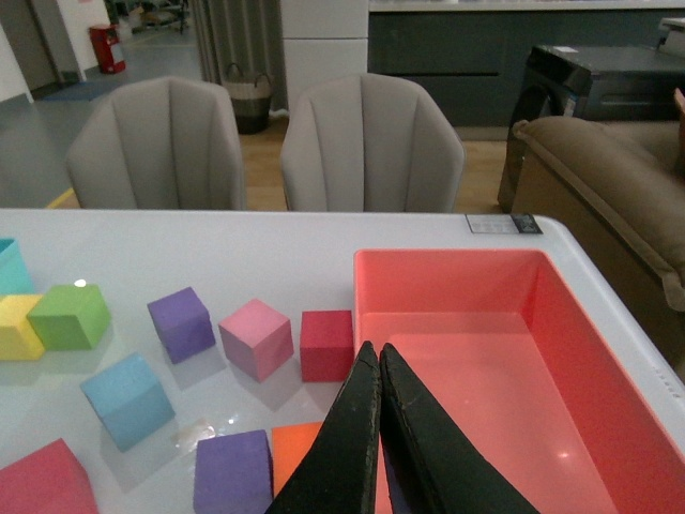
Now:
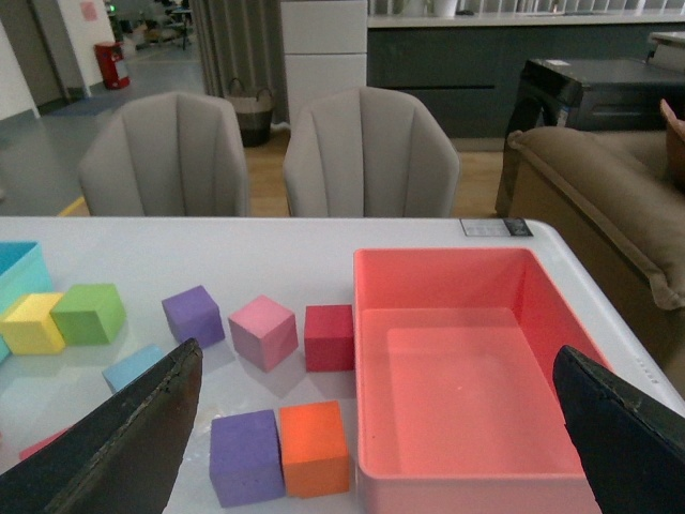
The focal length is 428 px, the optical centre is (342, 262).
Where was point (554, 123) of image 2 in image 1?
[561, 113]
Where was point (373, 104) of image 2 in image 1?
[374, 91]
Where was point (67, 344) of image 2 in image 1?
[47, 349]
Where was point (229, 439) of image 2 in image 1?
[216, 465]
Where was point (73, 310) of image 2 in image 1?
[52, 313]
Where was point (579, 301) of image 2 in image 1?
[592, 305]
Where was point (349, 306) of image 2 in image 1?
[348, 312]
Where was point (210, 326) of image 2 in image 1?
[199, 331]
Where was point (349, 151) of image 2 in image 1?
[349, 141]
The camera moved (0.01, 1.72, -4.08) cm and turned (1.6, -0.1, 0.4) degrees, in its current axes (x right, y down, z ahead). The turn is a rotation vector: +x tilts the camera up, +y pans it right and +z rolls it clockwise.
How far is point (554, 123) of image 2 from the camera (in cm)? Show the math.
Match in image 1: (561, 113)
Lens distortion: small
With the camera's turn undone = (561, 113) rotated by (-1.6, 0.1, -0.4) degrees = (559, 125)
Disparity in x = 559 - 554 = 5 px, too small to triangulate
Depth by eye ~ 182.5 cm
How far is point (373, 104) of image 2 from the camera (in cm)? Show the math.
Match in image 1: (374, 91)
Lens distortion: small
With the camera's turn undone = (374, 91) rotated by (-1.6, 0.1, -0.4) degrees = (373, 104)
Disparity in x = 373 - 373 = 0 px, too small to triangulate
Depth by eye ~ 106.3 cm
